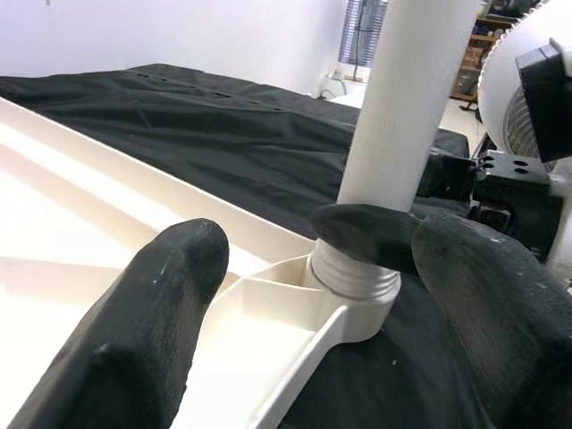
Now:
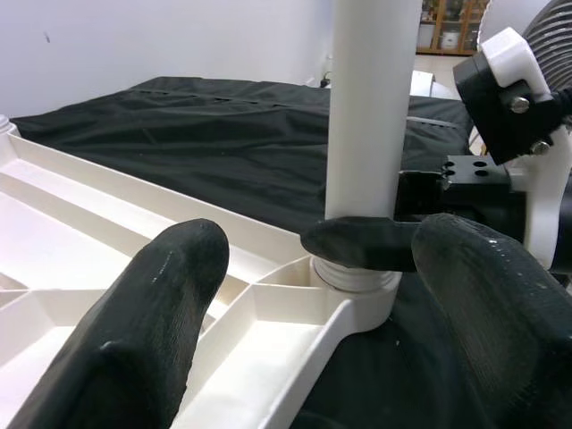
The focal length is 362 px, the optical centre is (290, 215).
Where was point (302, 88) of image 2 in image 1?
[305, 98]
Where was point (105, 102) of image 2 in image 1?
[99, 77]
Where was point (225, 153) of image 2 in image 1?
[223, 146]
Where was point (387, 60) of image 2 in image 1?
[439, 58]
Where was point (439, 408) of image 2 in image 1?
out of view
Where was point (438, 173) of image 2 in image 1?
moved
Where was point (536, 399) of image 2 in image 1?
on the gripper
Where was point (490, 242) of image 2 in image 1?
on the gripper
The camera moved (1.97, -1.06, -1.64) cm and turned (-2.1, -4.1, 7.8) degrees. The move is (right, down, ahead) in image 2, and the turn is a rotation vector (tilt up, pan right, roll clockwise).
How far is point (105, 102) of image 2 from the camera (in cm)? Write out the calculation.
Same point in image 1: (99, 77)
Lens distortion: small
With the camera's turn undone = (99, 77) rotated by (2.1, 4.1, -7.8) degrees = (111, 92)
Shift in y = 92 - 102 = -10 px
Pixels from centre = 92 - 215 = -123 px
Depth = (focal length · move down - pixels from centre · move ahead) / shift = (362 · (-1.06) - (-123) · (-1.64)) / (-10) = (-383.72 - 201.72) / (-10) = -585.44 / (-10) = 58.5 cm
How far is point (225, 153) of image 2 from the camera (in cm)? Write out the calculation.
Same point in image 1: (223, 146)
Lens distortion: small
With the camera's turn undone = (223, 146) rotated by (2.1, 4.1, -7.8) degrees = (239, 141)
Shift in x = 239 - 225 = 14 px
Pixels from centre = 239 - 290 = -51 px
Depth = (focal length · move right - pixels from centre · move ahead) / shift = (362 · 1.97 - (-51) · (-1.64)) / 14 = (713.14 - 83.64) / 14 = 629.5 / 14 = 45.0 cm
